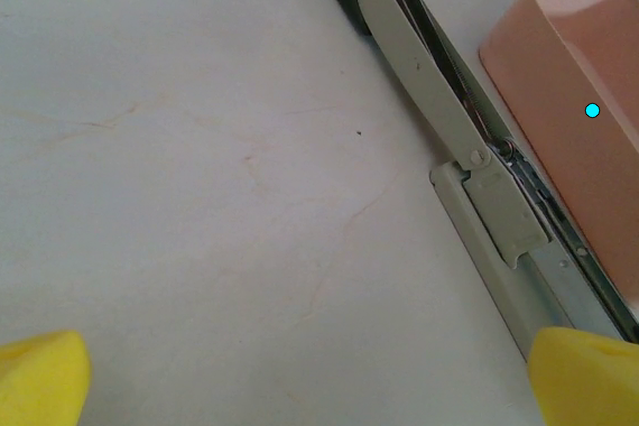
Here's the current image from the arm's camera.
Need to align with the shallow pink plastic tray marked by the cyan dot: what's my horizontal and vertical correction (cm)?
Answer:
right: 13.2 and up: 1.7
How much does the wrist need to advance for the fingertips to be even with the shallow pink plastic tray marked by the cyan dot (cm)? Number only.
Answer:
12.8
